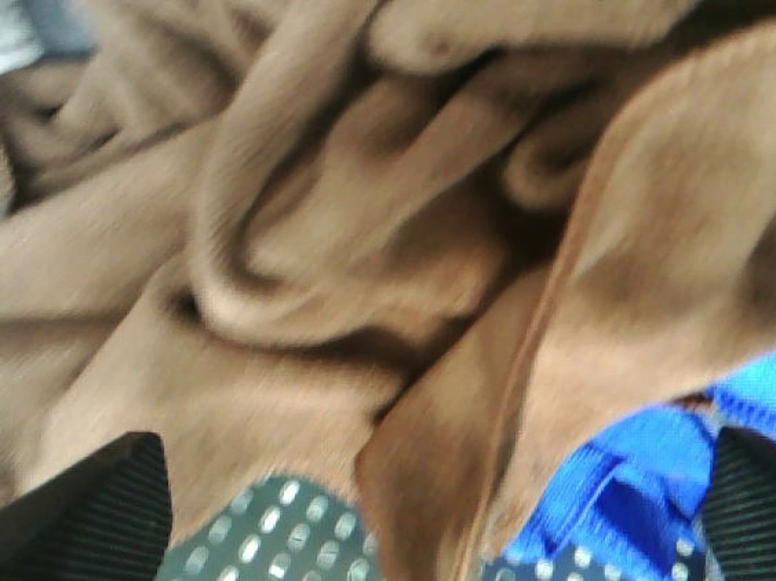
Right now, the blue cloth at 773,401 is 3.7 in from the gripper tips.
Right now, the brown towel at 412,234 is 1.8 in from the gripper tips.
